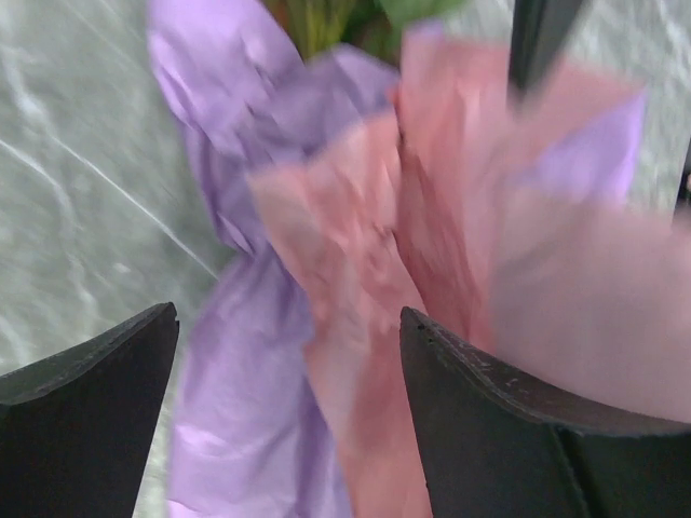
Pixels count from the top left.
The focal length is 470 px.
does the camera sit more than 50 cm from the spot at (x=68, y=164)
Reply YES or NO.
NO.

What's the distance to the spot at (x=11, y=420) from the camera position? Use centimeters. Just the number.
6.2

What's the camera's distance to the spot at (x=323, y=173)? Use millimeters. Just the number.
205

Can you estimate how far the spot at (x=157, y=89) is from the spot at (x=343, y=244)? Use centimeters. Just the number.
15.5

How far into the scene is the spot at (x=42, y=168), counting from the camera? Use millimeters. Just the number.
244

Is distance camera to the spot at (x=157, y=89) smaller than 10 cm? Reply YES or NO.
NO.

